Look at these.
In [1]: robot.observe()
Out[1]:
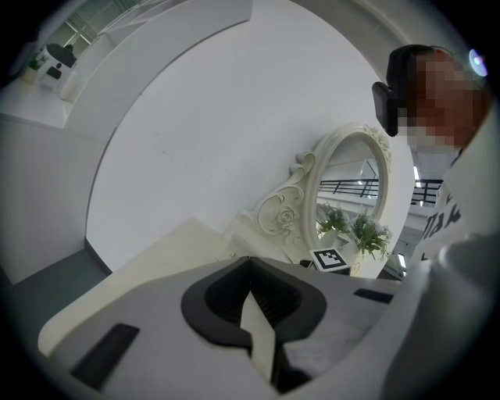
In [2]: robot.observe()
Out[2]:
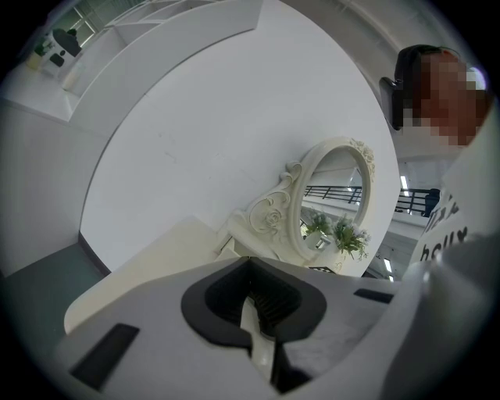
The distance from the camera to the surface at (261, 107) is 41.9 cm.
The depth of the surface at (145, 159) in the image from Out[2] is 37.6 cm.
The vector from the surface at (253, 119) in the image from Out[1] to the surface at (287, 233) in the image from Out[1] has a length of 41.4 cm.
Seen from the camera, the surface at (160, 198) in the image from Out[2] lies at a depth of 40.0 cm.
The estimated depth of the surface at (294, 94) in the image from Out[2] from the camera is 42.9 cm.
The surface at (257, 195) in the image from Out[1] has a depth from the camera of 39.8 cm.
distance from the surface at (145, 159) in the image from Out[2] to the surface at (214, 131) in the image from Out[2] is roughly 30.9 cm
